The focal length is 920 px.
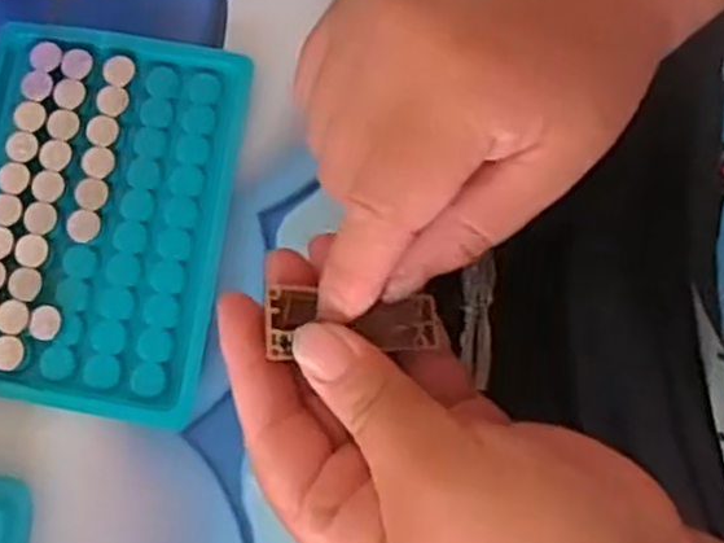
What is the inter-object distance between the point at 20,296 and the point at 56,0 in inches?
4.45

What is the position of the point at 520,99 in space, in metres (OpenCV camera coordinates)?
(0.039, -0.044, 0.239)

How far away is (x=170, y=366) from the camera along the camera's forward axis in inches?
12.15

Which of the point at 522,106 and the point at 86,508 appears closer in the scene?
the point at 522,106

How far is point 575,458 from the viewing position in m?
0.256

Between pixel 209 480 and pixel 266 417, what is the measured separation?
0.054 metres

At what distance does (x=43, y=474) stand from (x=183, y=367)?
0.185 ft

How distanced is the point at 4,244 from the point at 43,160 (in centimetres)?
3.2

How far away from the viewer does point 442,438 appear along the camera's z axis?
24.1 centimetres

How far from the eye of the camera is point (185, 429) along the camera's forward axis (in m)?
0.308

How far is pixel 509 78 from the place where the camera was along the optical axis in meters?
0.236

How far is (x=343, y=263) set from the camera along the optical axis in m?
0.255

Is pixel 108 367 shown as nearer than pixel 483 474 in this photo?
No

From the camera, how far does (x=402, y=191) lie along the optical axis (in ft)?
0.781

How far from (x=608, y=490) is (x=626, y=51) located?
0.375ft

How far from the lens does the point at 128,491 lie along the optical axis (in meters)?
0.300

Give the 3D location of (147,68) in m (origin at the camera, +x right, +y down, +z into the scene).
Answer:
(-0.078, -0.074, 0.322)

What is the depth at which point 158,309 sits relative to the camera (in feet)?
1.020

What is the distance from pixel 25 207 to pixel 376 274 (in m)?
0.132

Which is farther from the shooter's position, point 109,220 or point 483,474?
point 109,220

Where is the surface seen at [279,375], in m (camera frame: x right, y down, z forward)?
(-0.025, 0.030, 0.270)
